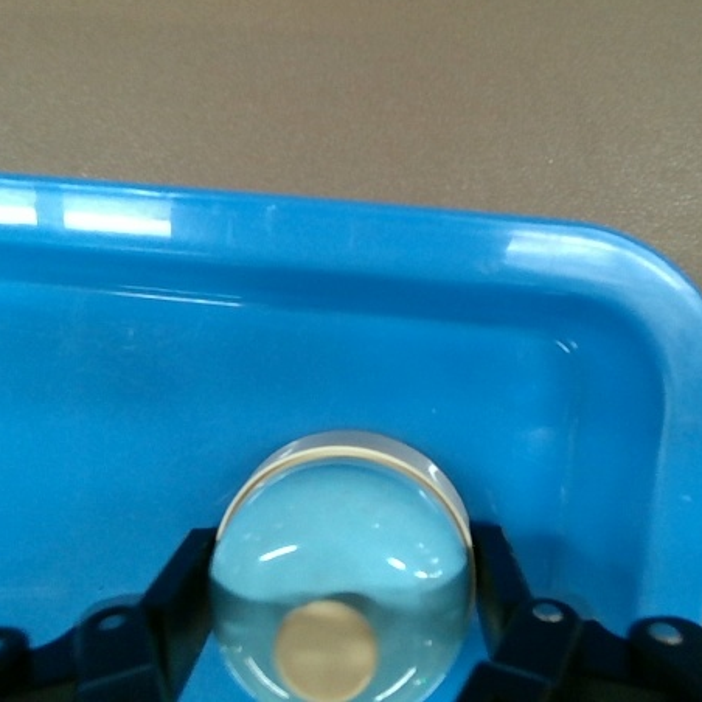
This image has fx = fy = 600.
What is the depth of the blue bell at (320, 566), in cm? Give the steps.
True size ≈ 5.6 cm
Opposite edges: (211, 566), (474, 566)
Size in the image = 474 − 211 = 263 px
Depth = focal length × true size ÷ size in the image = 600 × 5.6 ÷ 263 = 12.8 cm
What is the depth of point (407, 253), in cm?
11.6
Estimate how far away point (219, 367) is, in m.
0.15
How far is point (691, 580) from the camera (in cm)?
12.1
